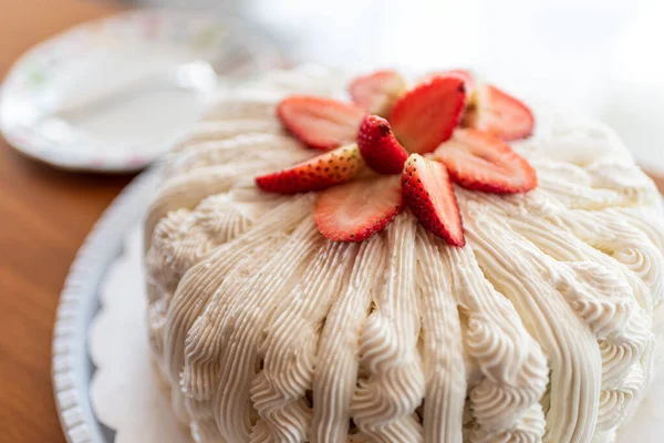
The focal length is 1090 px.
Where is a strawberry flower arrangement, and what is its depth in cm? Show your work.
Location: (404, 152)
Endpoints: (256, 178), (530, 132)
Size in the image = √((530 - 256)² + (178 - 132)²) = 278 px
Actual size ≈ 10.0 cm
Depth = focal length · actual size / size in the image = 1090 · 10.0 / 278 = 39.2 cm
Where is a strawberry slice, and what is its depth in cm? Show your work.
Location: (315, 172)
Endpoints: (258, 186), (362, 160)
Size in the image = √((362 - 258)² + (186 - 160)²) = 107 px
Actual size ≈ 3.8 cm
Depth = focal length · actual size / size in the image = 1090 · 3.8 / 107 = 38.7 cm
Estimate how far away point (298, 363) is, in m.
0.35
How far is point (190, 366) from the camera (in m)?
0.37
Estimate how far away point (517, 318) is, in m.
0.35
